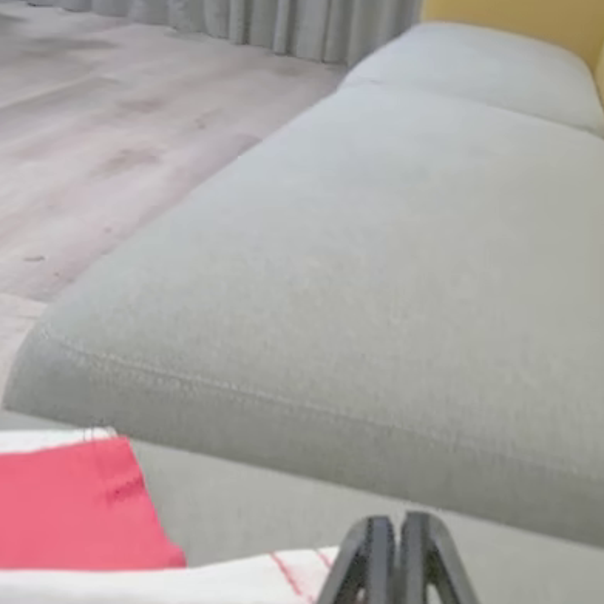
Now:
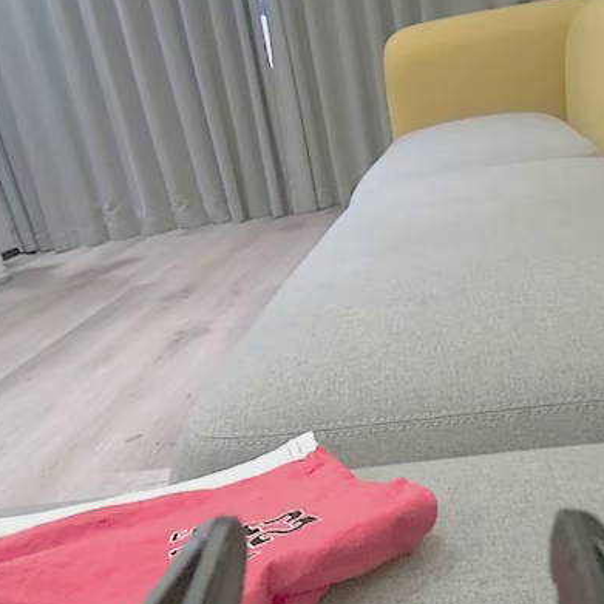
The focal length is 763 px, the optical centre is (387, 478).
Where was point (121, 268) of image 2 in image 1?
[91, 49]
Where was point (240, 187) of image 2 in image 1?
[247, 6]
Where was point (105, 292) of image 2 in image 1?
[64, 73]
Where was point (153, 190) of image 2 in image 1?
out of view
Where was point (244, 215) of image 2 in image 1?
[243, 38]
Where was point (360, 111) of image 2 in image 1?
out of view
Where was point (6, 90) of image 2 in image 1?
out of view
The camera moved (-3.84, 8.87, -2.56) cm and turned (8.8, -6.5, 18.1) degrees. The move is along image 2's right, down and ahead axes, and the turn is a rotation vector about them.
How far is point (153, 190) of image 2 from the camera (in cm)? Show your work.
Same point in image 1: out of view, so can't triangulate
Estimated depth ≈ 356.9 cm
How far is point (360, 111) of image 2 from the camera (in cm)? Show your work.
Same point in image 1: out of view, so can't triangulate
Estimated depth ≈ 330.9 cm
